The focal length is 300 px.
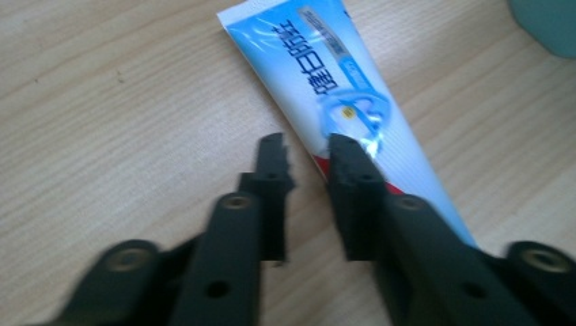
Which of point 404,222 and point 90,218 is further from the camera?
point 90,218

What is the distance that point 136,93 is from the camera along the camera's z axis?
0.135 m

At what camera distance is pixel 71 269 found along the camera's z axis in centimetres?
12.7

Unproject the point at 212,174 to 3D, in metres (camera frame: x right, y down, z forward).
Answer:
(-0.035, 0.005, 0.136)

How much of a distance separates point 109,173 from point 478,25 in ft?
0.653

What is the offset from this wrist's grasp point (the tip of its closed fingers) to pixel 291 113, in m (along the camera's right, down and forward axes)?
(-0.008, -0.023, 0.011)

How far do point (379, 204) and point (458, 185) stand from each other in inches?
3.48

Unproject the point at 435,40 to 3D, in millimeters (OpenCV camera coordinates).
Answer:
(77, -64, 152)

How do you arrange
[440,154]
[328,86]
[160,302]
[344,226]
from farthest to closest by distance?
[440,154] → [328,86] → [344,226] → [160,302]

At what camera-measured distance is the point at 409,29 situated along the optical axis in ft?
0.497

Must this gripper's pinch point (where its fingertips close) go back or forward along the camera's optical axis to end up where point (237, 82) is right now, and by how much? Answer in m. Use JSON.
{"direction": "forward", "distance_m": 0.029}

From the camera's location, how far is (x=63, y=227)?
12.8 centimetres

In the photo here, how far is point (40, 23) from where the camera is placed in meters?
0.134

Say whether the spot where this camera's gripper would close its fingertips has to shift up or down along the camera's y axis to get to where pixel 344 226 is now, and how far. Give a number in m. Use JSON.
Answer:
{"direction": "down", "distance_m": 0.017}

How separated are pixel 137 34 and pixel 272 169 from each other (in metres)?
0.104

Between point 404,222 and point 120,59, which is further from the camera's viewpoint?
point 120,59

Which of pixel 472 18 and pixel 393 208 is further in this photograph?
pixel 472 18

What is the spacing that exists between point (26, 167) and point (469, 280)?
0.166 meters

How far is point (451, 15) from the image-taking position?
15.4 centimetres

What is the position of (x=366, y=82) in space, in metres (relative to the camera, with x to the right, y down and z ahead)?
(0.033, -0.034, 0.123)

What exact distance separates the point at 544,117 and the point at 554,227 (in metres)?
0.057

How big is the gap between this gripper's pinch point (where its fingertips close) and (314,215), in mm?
35

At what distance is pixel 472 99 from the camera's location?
5.95 inches

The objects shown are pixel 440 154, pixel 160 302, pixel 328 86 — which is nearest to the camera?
pixel 160 302

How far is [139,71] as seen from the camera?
136 millimetres

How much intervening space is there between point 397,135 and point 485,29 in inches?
3.68

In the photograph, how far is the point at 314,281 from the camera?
0.446 feet
